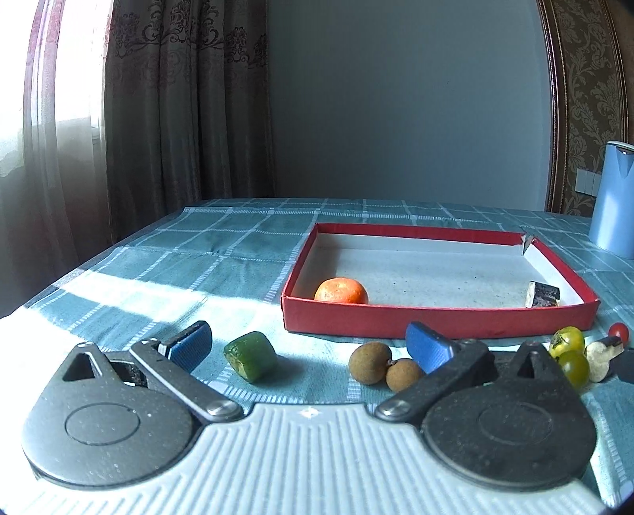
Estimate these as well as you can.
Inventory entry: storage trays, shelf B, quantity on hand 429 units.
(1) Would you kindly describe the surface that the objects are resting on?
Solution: A table with a blue-green checked cloth.
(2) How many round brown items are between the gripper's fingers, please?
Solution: Two.
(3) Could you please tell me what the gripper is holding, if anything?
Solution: It isn't holding anything.
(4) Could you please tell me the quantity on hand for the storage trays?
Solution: 429 units.
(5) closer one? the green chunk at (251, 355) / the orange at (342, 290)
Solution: the green chunk
